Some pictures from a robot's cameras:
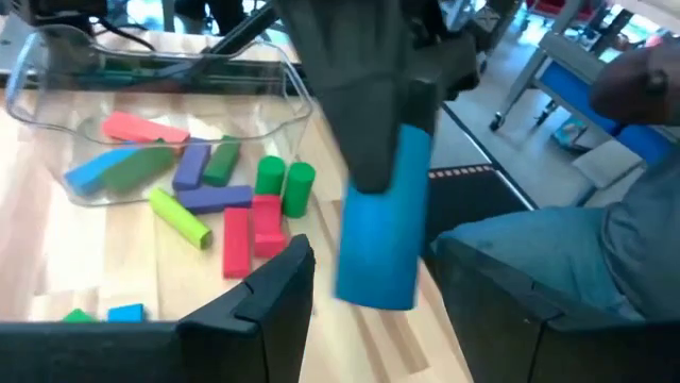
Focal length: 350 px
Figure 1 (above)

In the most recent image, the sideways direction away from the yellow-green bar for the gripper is right.
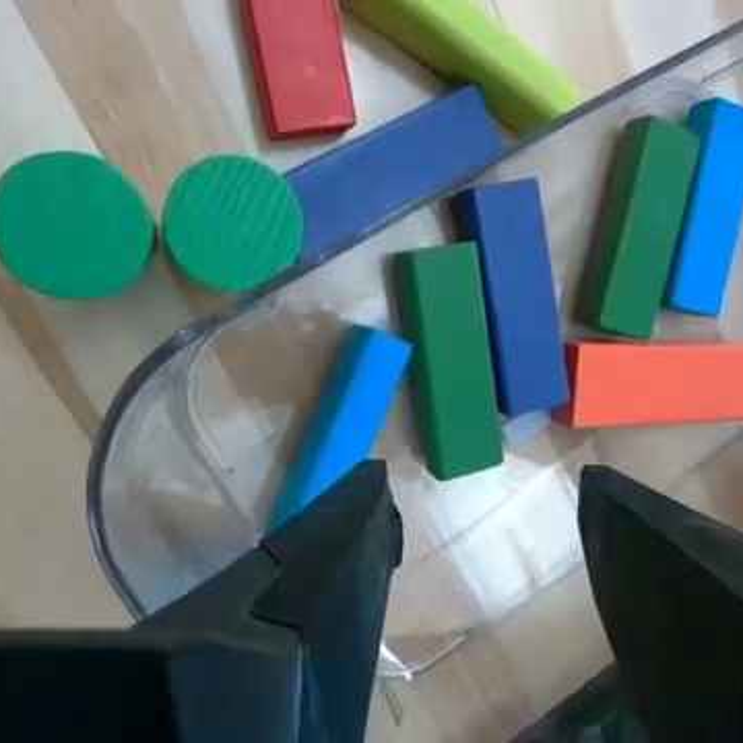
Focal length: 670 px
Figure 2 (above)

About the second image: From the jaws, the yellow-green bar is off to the right as seen in the photo.
